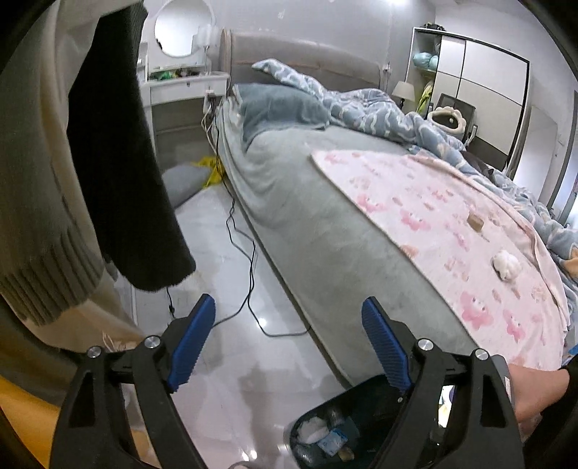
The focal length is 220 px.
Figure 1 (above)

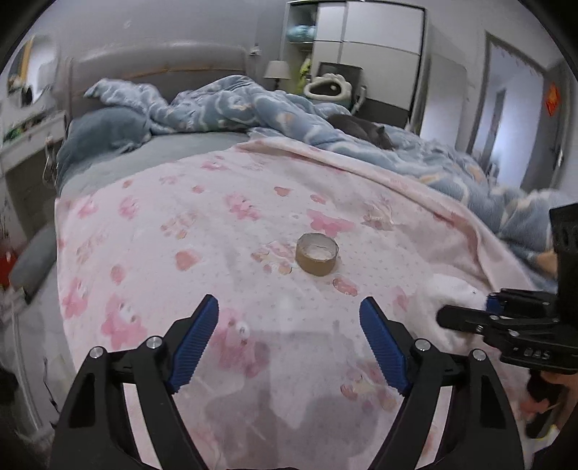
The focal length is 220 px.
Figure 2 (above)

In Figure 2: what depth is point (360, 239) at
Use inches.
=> The estimated depth of point (360, 239) from the camera is 10.7 inches.
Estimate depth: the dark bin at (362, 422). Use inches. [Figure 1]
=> The camera sees the dark bin at (362, 422) at a depth of 15.0 inches.
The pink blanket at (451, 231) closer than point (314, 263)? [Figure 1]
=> Yes
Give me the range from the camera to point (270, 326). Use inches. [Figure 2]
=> The depth of point (270, 326) is 6.8 inches.
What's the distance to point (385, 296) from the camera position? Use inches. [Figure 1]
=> In camera coordinates, point (385, 296) has a depth of 12.8 inches.
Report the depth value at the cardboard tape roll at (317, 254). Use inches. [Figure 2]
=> The scene depth at the cardboard tape roll at (317, 254) is 8.8 inches.
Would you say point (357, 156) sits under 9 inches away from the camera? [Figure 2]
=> No
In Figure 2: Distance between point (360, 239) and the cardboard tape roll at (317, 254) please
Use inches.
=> The Euclidean distance from point (360, 239) to the cardboard tape roll at (317, 254) measures 3.1 inches.
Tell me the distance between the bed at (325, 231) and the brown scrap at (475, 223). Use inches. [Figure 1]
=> The vector from the bed at (325, 231) to the brown scrap at (475, 223) has a length of 14.4 inches.
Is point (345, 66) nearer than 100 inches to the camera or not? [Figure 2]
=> Yes
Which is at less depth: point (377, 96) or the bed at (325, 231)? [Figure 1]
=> When point (377, 96) and the bed at (325, 231) are compared by distance to the camera, the closer is the bed at (325, 231).
